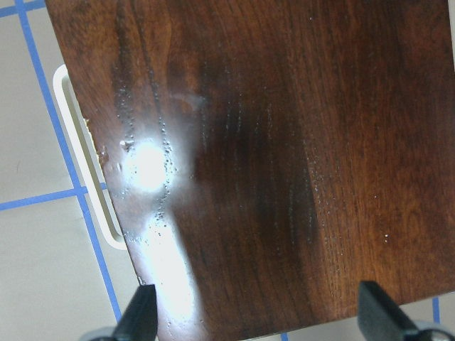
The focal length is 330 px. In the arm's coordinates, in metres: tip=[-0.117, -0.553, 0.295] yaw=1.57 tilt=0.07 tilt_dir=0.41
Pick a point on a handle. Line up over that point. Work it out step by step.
Handle: at (60, 82)
Where the gripper would land: (243, 226)
Error right in the image ≈ -0.145 m
Error up in the image ≈ 0.113 m
Image right, in the arm's axes = (cos(yaw), sin(yaw)) = (cos(1.57), sin(1.57)) = (0.001, 1.000)
Image up, in the arm's axes = (-sin(yaw), cos(yaw)) = (-1.000, 0.001)
Move = error right × image right + error up × image up = -0.145 × (0.001, 1.000) + 0.113 × (-1.000, 0.001) = (-0.113, -0.145) m
Goal = tip + move = (-0.117, -0.553) + (-0.113, -0.145) = (-0.230, -0.698) m
Distance to move = √((-0.113)² + (-0.145)²) = 0.184 m
Already lined up (within 0.02 m)? 0.184 ≥ 0.02, so no
